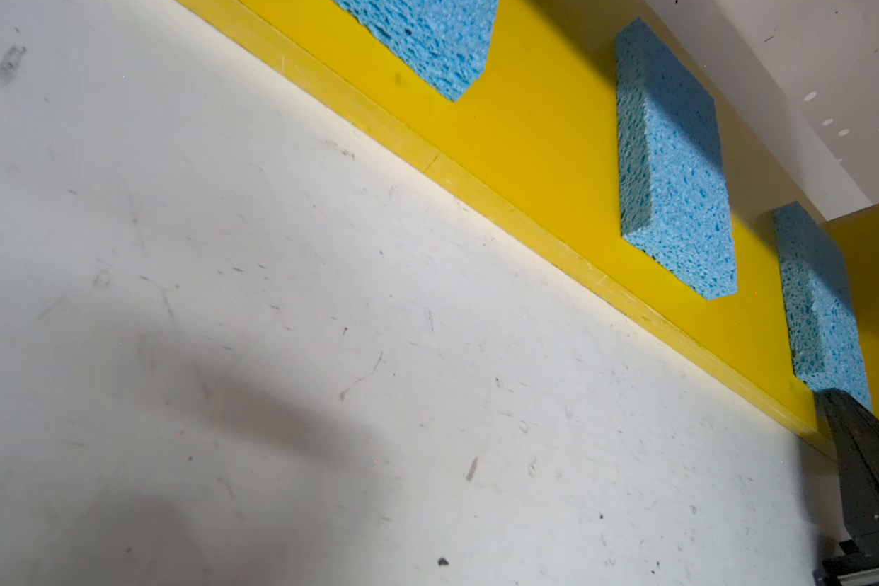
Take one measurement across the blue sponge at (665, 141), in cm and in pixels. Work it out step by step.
True size ≈ 12.6 cm
Edges: (651, 31), (683, 280)
Size in pixels = √((683 − 651)² + (280 − 31)²) = 251 px
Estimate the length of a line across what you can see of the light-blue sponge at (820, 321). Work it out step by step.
True size ≈ 12.0 cm
Edges: (799, 205), (833, 387)
Size in pixels = √((833 − 799)² + (387 − 205)²) = 185 px
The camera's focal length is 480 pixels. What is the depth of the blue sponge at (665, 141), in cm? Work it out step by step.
Depth = focal length × true size / size in pixels = 480 × 12.6 / 251 = 24.1 cm
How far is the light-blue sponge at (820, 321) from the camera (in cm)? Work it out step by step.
Depth = focal length × true size / size in pixels = 480 × 12.0 / 185 = 31.1 cm
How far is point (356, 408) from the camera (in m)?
0.139
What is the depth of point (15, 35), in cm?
11.1
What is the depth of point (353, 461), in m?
0.134
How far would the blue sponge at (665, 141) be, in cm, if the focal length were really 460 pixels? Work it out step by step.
Depth = focal length × true size / size in pixels = 460 × 12.6 / 251 = 23.1 cm
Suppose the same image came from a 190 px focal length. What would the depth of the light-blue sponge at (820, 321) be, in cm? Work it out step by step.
Depth = focal length × true size / size in pixels = 190 × 12.0 / 185 = 12.3 cm
